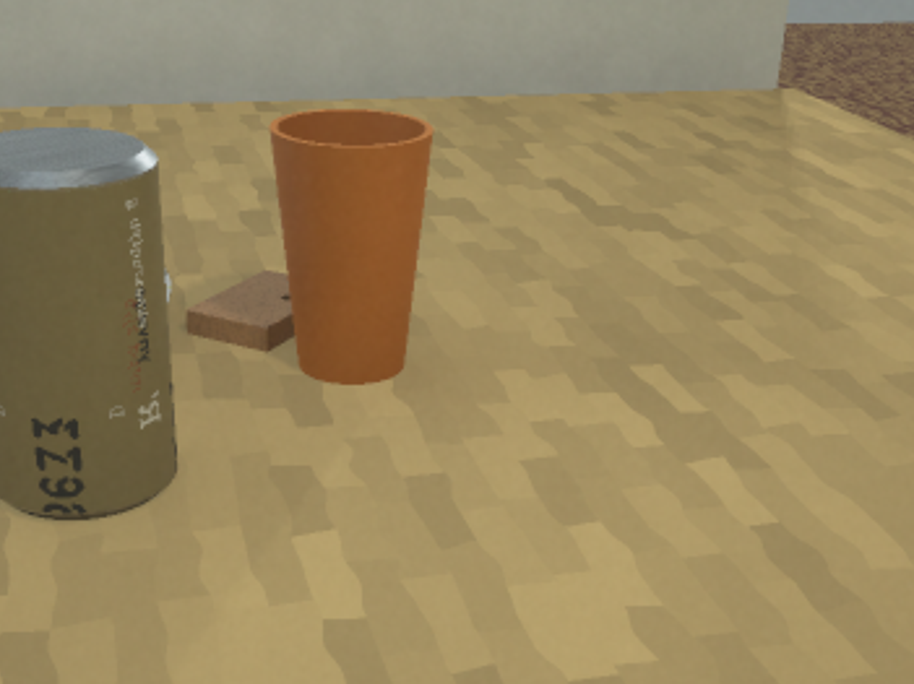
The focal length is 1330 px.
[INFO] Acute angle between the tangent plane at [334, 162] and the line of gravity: 5°
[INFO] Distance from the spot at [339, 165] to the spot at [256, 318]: 10.9 centimeters
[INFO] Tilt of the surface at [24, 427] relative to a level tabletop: 90°
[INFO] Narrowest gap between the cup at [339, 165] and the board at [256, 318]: 1.4 centimeters
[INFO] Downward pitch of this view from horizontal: 22°
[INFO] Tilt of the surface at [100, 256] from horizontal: 90°
